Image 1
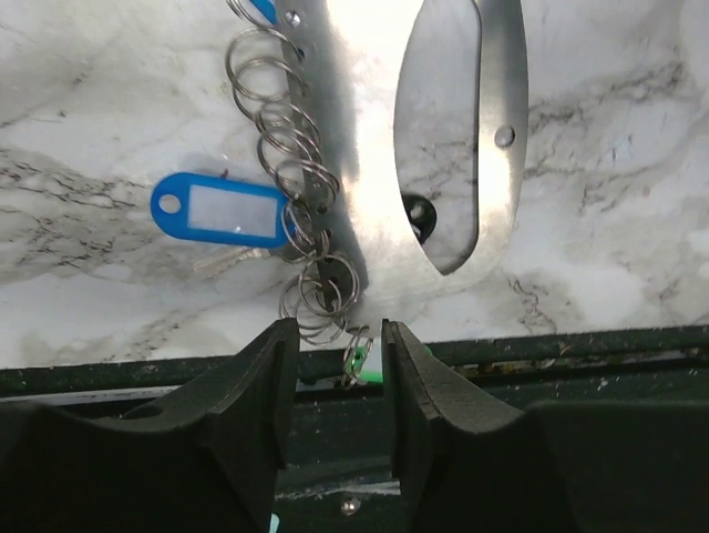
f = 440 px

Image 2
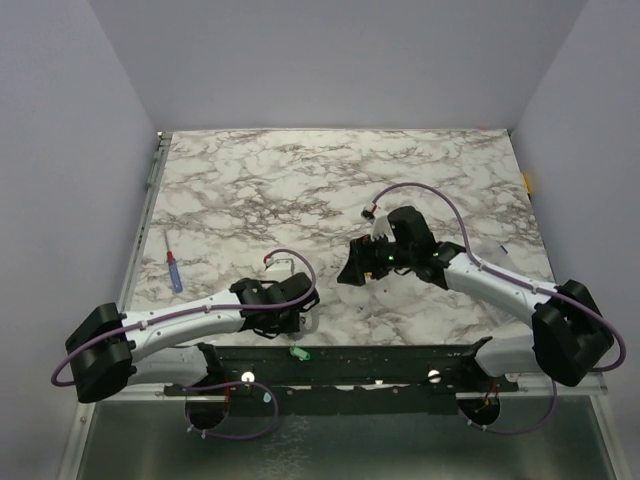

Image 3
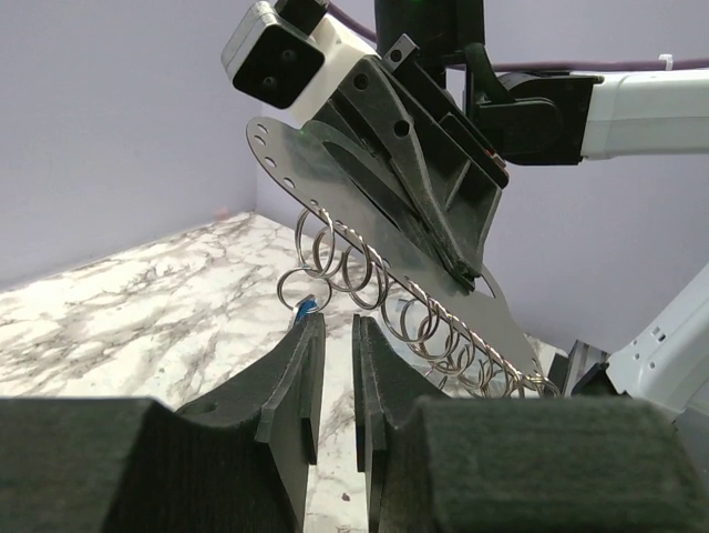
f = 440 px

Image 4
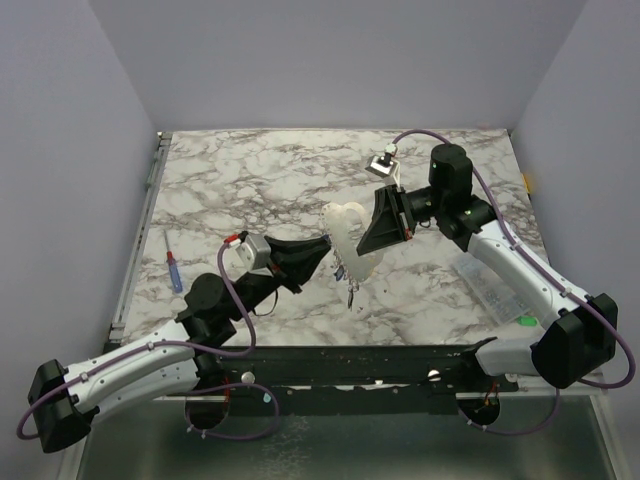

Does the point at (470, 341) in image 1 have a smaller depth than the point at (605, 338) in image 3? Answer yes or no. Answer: Yes
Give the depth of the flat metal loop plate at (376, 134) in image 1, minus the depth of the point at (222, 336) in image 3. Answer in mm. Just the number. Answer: -466
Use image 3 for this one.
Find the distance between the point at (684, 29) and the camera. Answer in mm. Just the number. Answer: 547
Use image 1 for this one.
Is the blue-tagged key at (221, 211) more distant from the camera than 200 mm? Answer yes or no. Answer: No
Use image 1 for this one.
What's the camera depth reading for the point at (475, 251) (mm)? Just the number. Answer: 181
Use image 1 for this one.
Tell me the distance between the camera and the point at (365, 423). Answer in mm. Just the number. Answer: 222
